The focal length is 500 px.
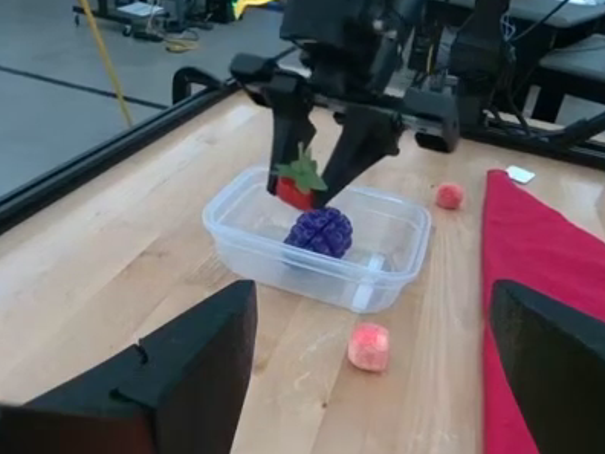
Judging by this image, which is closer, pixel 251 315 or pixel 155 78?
pixel 251 315

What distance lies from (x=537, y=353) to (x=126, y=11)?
14.728 ft

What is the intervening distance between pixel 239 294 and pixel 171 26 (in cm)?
457.0

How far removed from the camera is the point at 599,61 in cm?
104.8

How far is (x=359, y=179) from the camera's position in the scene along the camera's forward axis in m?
0.58

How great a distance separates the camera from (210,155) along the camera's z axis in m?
0.59

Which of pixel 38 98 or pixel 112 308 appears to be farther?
pixel 38 98

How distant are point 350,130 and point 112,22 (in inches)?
179.69

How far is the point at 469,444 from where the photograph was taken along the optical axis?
0.29m

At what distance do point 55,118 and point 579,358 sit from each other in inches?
120.52

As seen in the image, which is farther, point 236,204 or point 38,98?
point 38,98

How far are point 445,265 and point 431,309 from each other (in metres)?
0.07

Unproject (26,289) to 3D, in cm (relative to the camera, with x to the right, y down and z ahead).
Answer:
(-19.8, 4.5, 36.8)

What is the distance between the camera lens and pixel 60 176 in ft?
1.57

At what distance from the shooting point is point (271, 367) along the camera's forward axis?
1.079 ft

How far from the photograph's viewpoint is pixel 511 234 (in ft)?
1.63

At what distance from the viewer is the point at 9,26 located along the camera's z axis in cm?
402.1

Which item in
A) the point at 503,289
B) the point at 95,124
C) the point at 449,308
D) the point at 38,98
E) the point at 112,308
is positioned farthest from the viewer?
the point at 38,98

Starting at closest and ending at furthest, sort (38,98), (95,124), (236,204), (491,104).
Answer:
(236,204) → (491,104) → (95,124) → (38,98)

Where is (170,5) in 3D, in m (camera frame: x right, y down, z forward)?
(-1.131, -1.908, 4.288)

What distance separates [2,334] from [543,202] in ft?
1.82

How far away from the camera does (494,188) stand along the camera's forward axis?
1.895 feet

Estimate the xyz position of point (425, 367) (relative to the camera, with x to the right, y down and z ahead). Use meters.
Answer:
(0.086, 0.098, 0.339)
